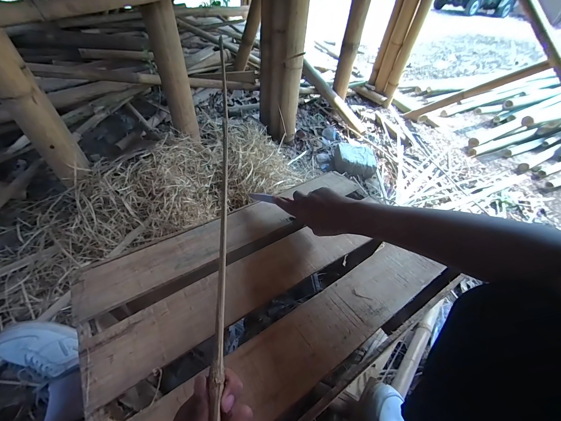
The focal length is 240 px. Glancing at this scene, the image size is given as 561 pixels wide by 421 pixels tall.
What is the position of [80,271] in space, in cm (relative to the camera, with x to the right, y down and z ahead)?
(-33.8, 10.3, 41.1)

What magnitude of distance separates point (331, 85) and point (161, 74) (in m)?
1.14

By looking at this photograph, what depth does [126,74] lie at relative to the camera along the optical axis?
0.99m

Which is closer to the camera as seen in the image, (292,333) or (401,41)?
(292,333)

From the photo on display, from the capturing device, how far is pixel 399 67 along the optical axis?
170.2cm

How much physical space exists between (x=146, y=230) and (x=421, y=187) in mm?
1282

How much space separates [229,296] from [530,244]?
1.261 feet

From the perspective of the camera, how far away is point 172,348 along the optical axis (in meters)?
0.32

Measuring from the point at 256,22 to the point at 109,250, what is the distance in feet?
4.29

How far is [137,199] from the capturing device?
33.09 inches

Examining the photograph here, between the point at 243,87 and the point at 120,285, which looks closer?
the point at 120,285

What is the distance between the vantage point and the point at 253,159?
1076mm

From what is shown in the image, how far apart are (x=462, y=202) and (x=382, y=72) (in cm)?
113.0

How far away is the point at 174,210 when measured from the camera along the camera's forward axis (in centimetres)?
81.3

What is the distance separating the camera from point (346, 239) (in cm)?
47.9

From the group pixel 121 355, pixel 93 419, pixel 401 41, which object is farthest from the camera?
pixel 401 41

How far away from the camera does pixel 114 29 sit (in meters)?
1.51

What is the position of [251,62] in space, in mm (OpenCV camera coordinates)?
(-202, -1034, 1694)

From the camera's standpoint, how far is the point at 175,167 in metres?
0.91

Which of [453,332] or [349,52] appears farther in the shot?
[349,52]

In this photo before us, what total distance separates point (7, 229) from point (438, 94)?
2823 mm

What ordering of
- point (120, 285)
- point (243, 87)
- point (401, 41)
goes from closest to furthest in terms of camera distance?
point (120, 285), point (243, 87), point (401, 41)

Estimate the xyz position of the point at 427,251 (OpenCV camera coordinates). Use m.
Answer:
(0.205, 0.057, 0.340)
